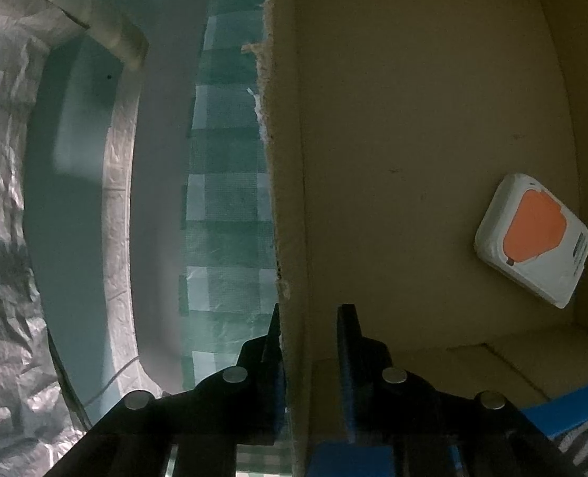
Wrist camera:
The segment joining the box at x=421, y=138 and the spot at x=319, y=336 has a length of 14 cm.
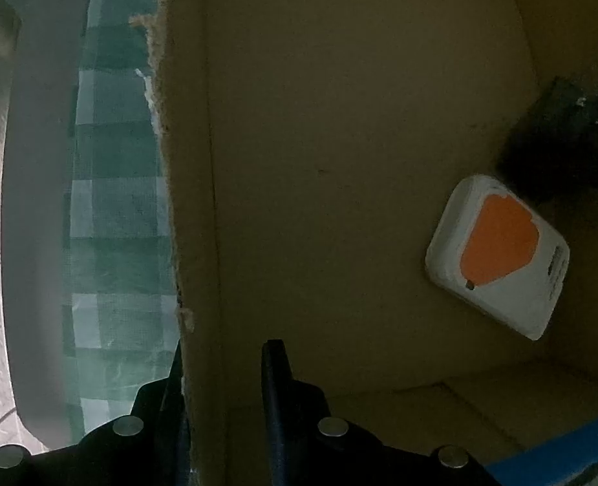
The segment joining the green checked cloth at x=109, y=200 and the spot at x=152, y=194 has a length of 2 cm.
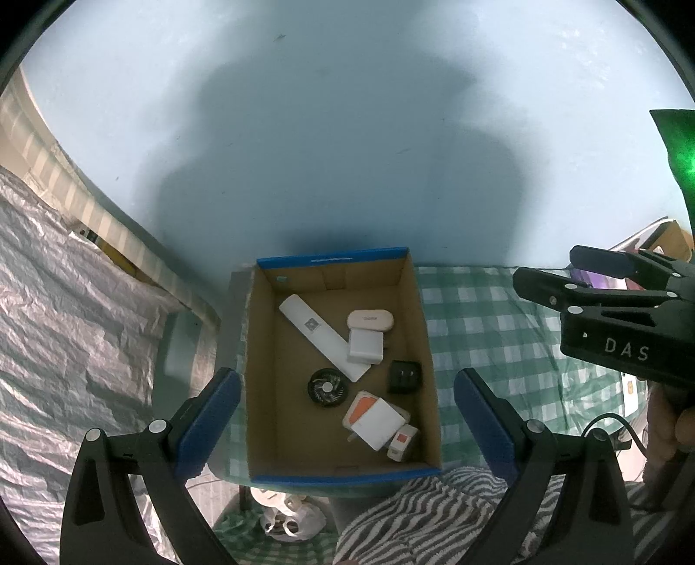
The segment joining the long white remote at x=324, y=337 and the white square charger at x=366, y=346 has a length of 7 cm.
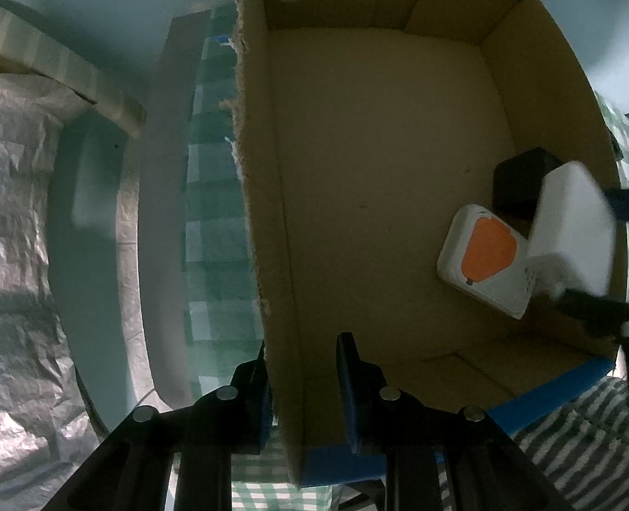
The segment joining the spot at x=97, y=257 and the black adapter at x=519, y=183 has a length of 60 cm.
